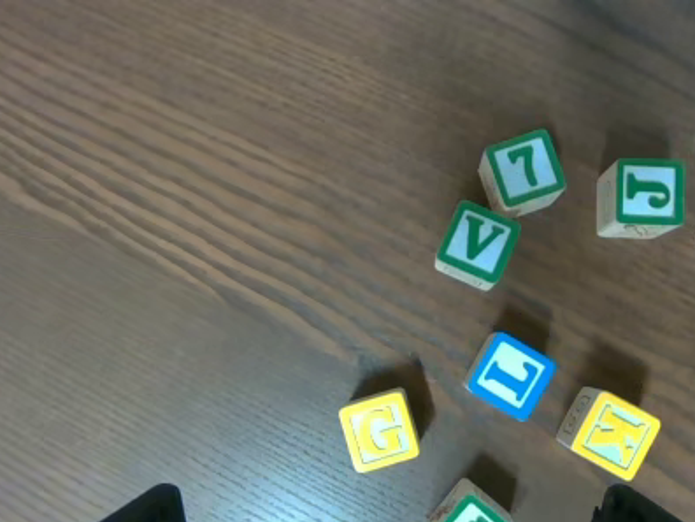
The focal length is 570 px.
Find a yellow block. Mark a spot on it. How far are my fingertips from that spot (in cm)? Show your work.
Where the fingertips would meet: at (378, 519), depth ≈ 9.5 cm
Yellow block: at (378, 429), depth ≈ 25.5 cm
Ahead = object depth - fingertip depth = 25.5 - 9.5 = 16.0 cm
Right of the fingertips ≈ -0.2 cm
Down from the fingertips ≈ 1.6 cm
Straight-line distance = √(ahead² + right² + down²) = √(16.0² + (-0.2)² + 1.6²) = 16.1 cm
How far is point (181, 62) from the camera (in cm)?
30.3
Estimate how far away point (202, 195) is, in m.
0.298
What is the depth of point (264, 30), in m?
0.302
